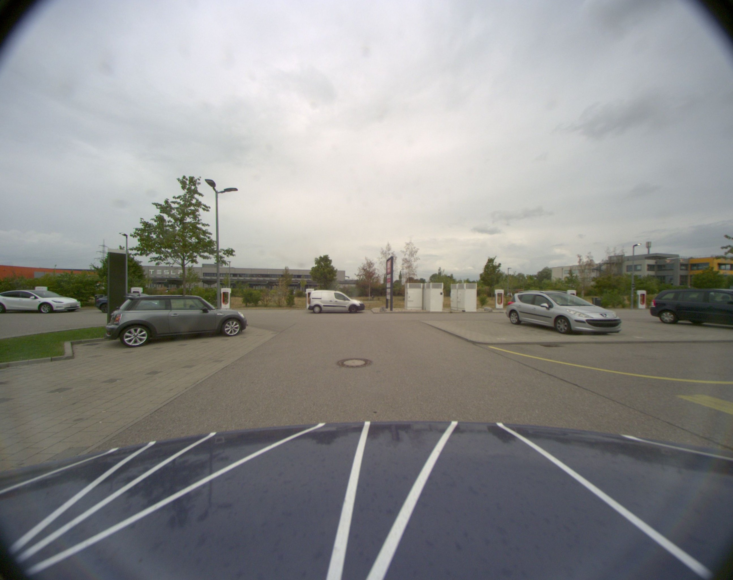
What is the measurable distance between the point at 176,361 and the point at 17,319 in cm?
1778

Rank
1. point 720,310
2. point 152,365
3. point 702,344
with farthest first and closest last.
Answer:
point 720,310
point 702,344
point 152,365

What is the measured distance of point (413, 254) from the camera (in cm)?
3997

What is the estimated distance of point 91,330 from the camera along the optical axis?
1070 centimetres

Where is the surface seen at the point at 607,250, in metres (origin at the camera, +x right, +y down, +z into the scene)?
(44.48, -7.88, 47.84)

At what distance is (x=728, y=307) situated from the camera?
1011 cm

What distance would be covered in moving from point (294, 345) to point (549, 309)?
9321 millimetres

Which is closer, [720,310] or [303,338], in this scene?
[303,338]

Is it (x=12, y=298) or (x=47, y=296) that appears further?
(x=47, y=296)

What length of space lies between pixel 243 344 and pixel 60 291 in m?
26.5

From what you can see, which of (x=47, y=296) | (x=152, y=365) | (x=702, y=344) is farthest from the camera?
(x=47, y=296)

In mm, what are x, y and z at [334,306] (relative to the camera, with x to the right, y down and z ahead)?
(-2515, 1027, 19491)

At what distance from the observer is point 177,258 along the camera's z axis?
10623 mm

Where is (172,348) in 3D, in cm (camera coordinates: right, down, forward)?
(-570, 163, 752)

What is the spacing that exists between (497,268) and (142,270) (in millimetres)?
39981

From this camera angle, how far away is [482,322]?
13.6 m

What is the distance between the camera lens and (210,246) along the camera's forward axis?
10257mm

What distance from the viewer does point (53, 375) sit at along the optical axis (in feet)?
17.0

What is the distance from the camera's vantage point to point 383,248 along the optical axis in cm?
4159

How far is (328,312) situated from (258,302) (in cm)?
758

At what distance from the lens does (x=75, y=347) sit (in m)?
7.46

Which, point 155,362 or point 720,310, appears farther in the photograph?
point 720,310

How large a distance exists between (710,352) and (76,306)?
3329 centimetres
